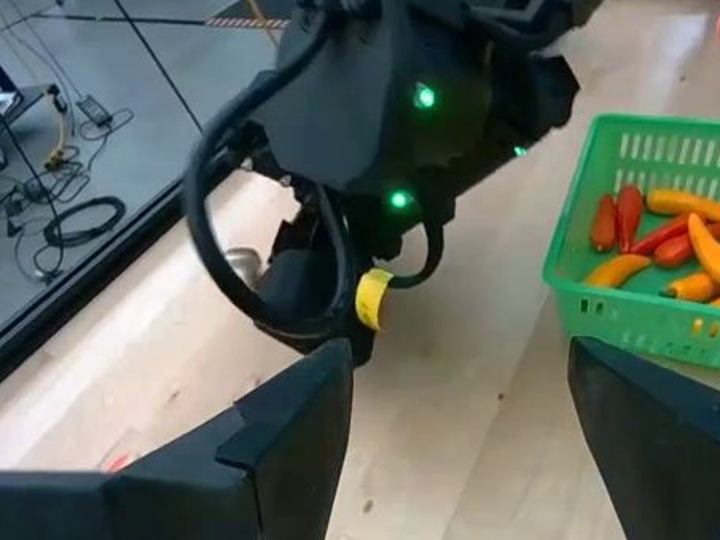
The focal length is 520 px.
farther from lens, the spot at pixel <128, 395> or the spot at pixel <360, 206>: The spot at pixel <128, 395>
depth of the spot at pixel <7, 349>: 358 mm
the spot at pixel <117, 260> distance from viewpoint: 408 mm
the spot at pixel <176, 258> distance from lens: 406 mm
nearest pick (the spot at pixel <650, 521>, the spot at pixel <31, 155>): The spot at pixel <650, 521>
